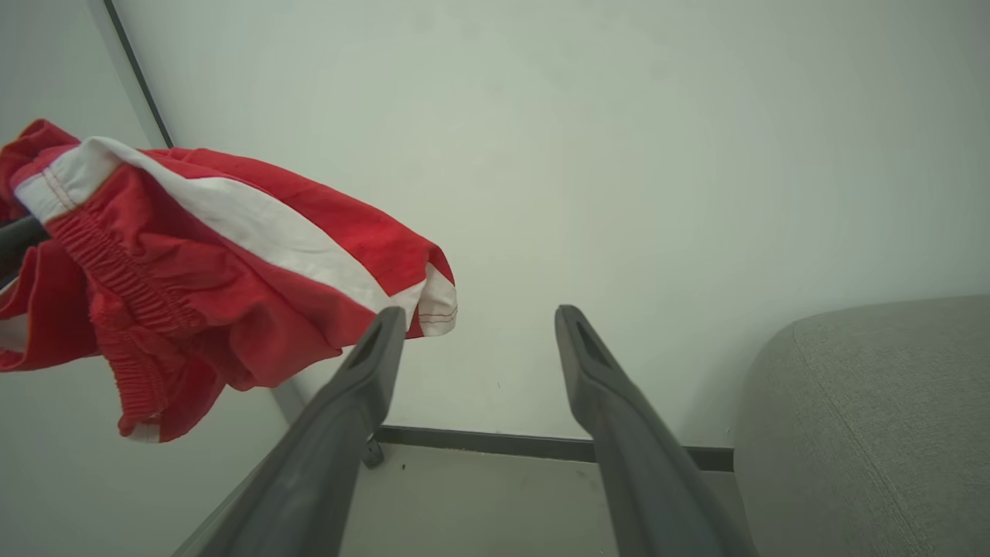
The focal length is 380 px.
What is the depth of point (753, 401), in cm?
42.7
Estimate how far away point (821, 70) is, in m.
0.36
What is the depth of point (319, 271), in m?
0.18
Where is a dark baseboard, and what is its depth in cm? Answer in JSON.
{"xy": [541, 447], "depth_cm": 72.6}
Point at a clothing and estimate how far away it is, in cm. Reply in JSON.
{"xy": [214, 271], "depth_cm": 16.5}
